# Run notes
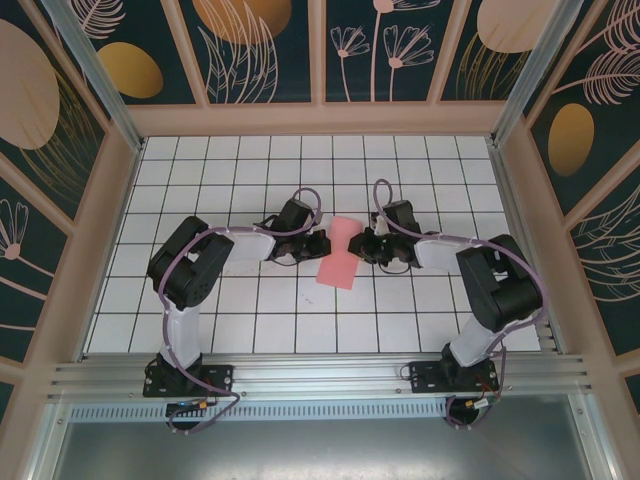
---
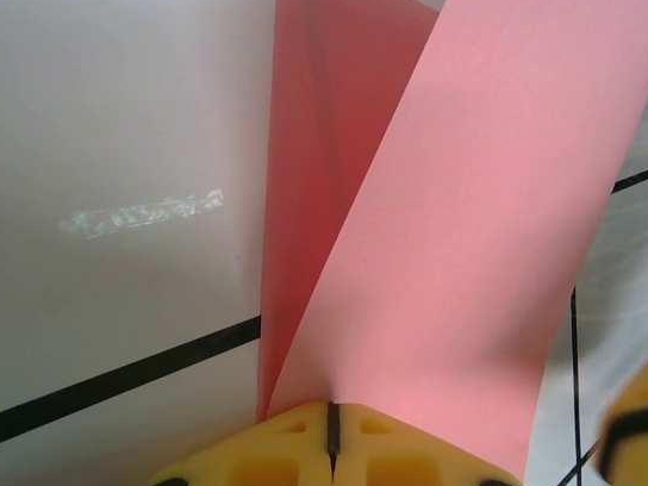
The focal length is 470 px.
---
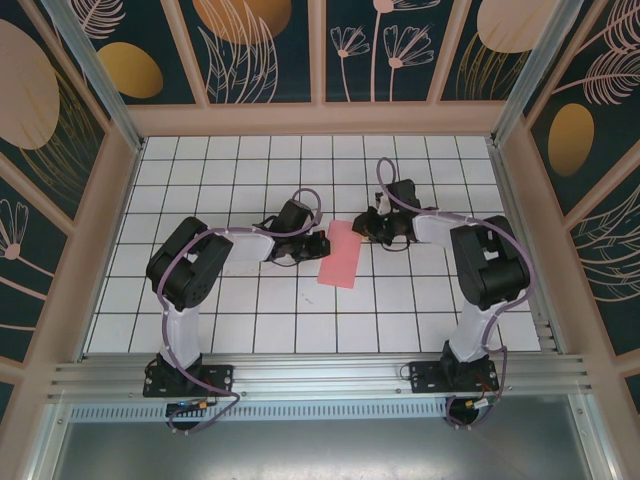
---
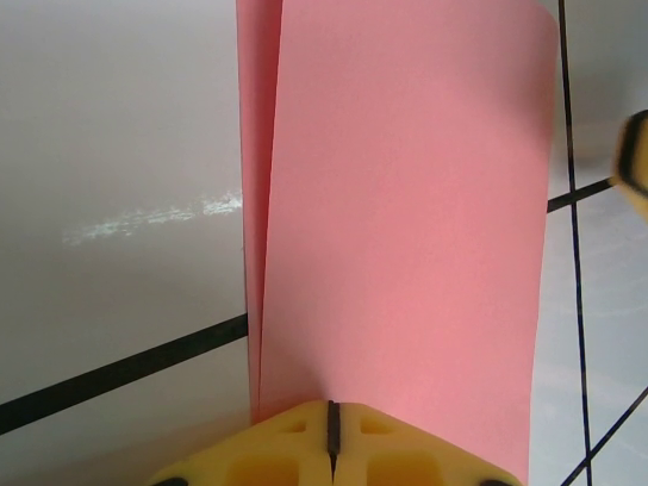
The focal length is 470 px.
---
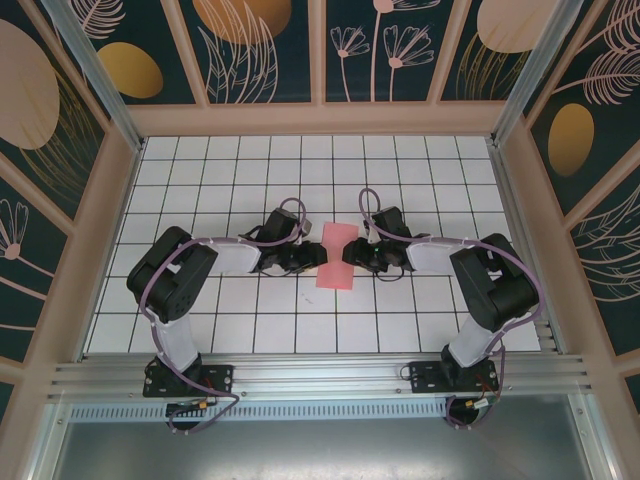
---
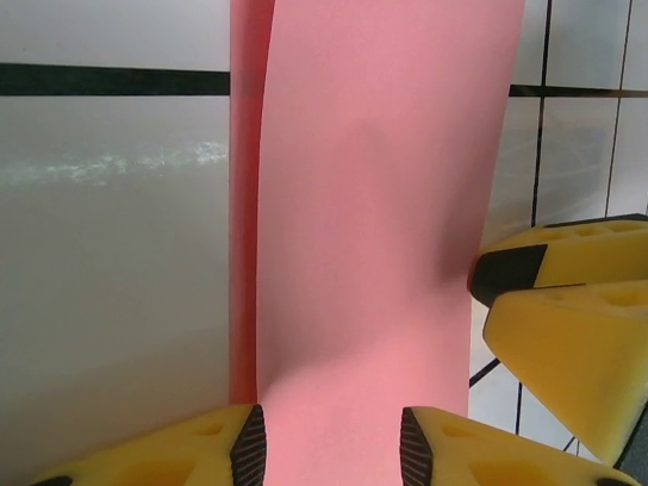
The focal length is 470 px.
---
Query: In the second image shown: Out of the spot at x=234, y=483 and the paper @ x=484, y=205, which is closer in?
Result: The closer one is the spot at x=234, y=483.
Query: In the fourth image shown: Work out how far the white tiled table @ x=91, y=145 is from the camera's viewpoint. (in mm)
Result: Roughly 67 mm from the viewpoint.
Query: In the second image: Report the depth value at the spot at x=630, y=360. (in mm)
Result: 203 mm.
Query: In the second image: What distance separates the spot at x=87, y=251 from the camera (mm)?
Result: The depth is 67 mm.
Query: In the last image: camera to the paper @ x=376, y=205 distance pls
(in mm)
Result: Around 116 mm.
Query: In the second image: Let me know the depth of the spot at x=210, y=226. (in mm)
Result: 78 mm or so.
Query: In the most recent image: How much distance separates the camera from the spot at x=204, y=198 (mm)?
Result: Depth: 83 mm.
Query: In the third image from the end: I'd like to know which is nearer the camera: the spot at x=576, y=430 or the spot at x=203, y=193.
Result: The spot at x=203, y=193 is in front.
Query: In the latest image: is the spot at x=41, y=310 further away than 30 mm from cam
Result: Yes.
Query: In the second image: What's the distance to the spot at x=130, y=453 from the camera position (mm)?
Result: It's about 72 mm away.
